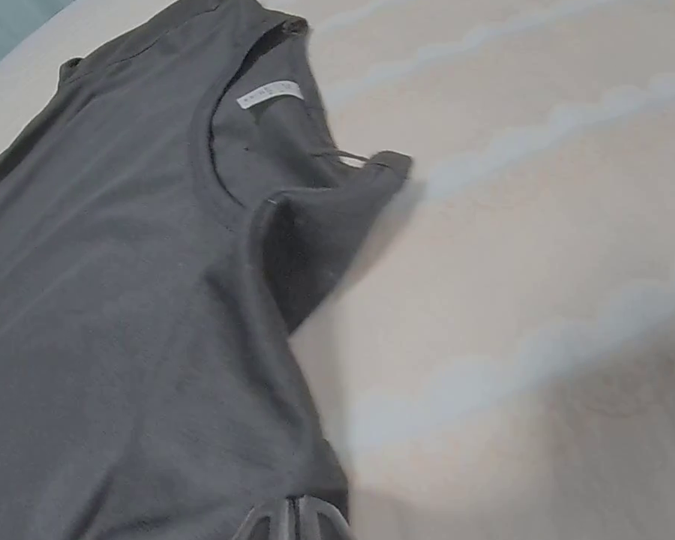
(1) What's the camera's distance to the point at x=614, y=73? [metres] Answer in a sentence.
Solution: The camera is separated from the point at x=614, y=73 by 0.147 metres.
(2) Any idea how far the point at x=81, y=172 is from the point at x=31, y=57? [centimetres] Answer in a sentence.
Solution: distance from the point at x=81, y=172 to the point at x=31, y=57 is roughly 74.5 centimetres
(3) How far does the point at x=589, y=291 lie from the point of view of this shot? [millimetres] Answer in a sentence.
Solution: Looking through the camera, the point at x=589, y=291 is about 107 millimetres away.
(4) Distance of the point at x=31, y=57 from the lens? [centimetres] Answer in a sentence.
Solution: Relative to the camera, the point at x=31, y=57 sits at a depth of 63.3 centimetres.
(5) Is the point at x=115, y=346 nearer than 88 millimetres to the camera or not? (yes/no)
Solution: No.
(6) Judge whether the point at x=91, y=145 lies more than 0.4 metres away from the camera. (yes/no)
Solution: No.
